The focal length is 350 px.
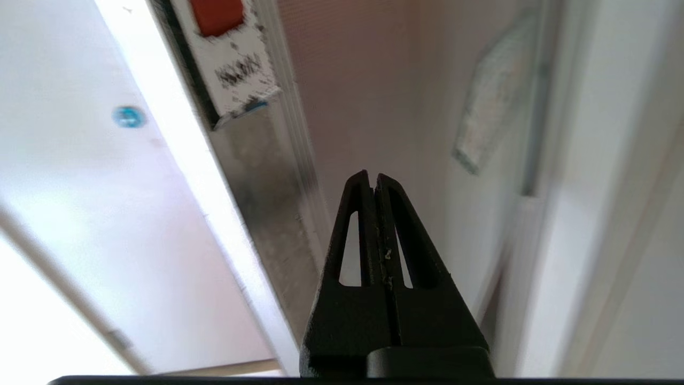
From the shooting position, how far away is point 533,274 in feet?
2.621

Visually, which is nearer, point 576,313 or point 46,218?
point 576,313

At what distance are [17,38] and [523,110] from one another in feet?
3.228

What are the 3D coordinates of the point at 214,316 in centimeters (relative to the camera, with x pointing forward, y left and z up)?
(115.5, 42.2, -41.3)

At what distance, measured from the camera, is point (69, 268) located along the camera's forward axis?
1005 mm

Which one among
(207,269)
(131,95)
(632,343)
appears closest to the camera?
(632,343)

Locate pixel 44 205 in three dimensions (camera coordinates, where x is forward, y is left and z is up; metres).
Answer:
(0.883, 0.759, -0.034)

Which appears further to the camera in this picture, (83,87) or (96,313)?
(96,313)

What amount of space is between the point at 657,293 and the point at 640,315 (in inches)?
2.13

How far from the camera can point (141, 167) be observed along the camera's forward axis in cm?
84.1

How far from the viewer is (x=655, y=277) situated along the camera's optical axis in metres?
0.498

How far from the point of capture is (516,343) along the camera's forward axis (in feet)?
3.144

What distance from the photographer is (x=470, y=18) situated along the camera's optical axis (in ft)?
1.981

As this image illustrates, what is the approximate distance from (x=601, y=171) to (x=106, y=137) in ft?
3.220

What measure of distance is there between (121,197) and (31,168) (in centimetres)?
19.8

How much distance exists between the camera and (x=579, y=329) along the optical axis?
0.671 meters

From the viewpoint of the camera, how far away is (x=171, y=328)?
46.38 inches

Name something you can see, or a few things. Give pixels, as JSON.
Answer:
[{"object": "hexagonal sticker", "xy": [494, 96]}]
